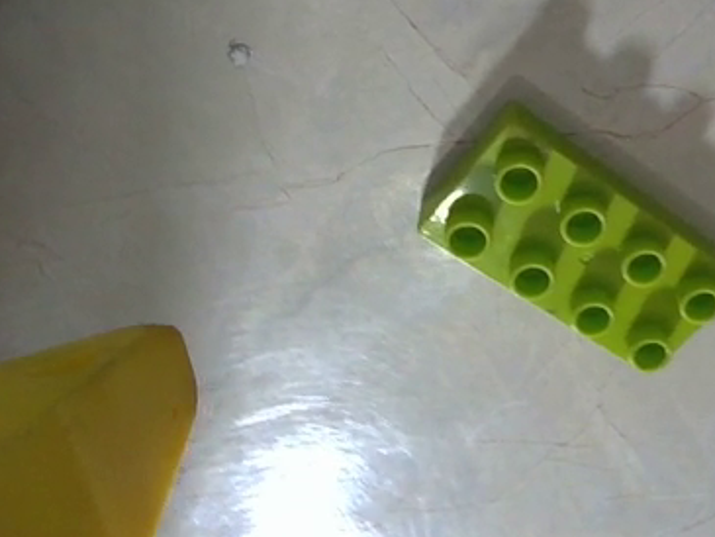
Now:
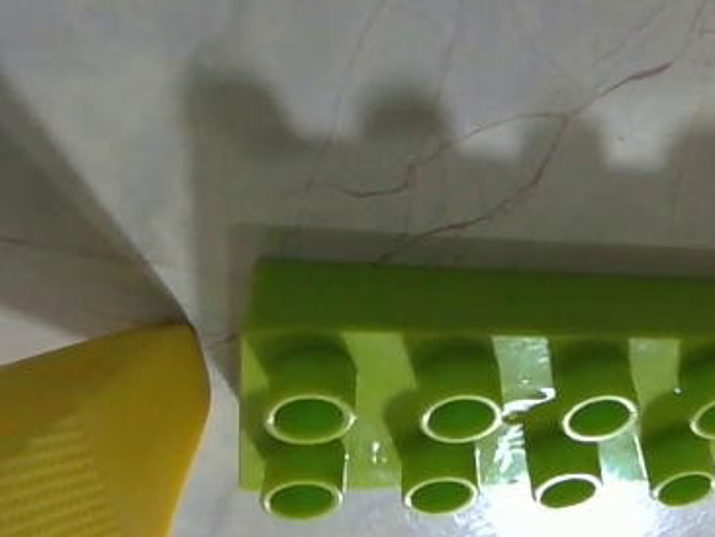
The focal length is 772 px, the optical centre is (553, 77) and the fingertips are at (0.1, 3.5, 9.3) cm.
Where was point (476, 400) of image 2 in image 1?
[598, 218]
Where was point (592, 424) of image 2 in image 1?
[637, 273]
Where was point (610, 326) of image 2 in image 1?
[667, 222]
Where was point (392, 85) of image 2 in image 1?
[640, 41]
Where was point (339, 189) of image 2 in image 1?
[579, 83]
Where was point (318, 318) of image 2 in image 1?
[541, 139]
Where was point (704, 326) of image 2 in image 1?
[708, 252]
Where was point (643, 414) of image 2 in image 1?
[652, 293]
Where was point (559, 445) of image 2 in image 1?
[601, 288]
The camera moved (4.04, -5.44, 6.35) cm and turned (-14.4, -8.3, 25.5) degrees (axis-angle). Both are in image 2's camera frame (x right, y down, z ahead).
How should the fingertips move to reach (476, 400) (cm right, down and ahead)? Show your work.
In image 1: (598, 218)
Lens distortion: small
Without the rotation = (598, 218) rotated by (14.4, 8.3, -25.5) degrees = (722, -29)
Shift in y = -29 - 400 = -429 px
Pixels from centre = -29 - 77 = -106 px
Depth = (focal length · move down - pixels from centre · move ahead) / shift = (772 · (-5.44) - (-106) · 6.35) / (-429) = (-4199.68 - (-673.1)) / (-429) = -3526.58 / (-429) = 8.2 cm
Right of the camera = (x - centre x) · depth / focal length = (476 - 553) · 8.2 / 772 = -0.8 cm
Down from the camera = (y - centre y) · depth / focal length = (400 - 77) · 8.2 / 772 = 3.4 cm
Offset = (right, down, depth) - fingertips = (-0.8, 3.4, 8.2) - (0.1, 3.5, 9.3) = (-0.9, -0.1, -1.1) cm
Would the fingertips close on that exact spot? yes
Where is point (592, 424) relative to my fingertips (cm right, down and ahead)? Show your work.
In image 1: (637, 273)
Lens distortion: small
Without the rotation = (637, 273) rotated by (14.4, 8.3, -25.5) degrees = (781, 4)
Shift in y = 4 - 424 = -420 px
Pixels from centre = 4 - 77 = -73 px
Depth = (focal length · move down - pixels from centre · move ahead) / shift = (772 · (-5.44) - (-73) · 6.35) / (-420) = (-4199.68 - (-463.55)) / (-420) = -3736.13 / (-420) = 8.9 cm
Right of the camera = (x - centre x) · depth / focal length = (592 - 553) · 8.9 / 772 = 0.4 cm
Down from the camera = (y - centre y) · depth / focal length = (424 - 77) · 8.9 / 772 = 4.0 cm
Offset = (right, down, depth) - fingertips = (0.4, 4.0, 8.9) - (0.1, 3.5, 9.3) = (0.3, 0.5, -0.4) cm
Would the fingertips close on that exact spot? yes
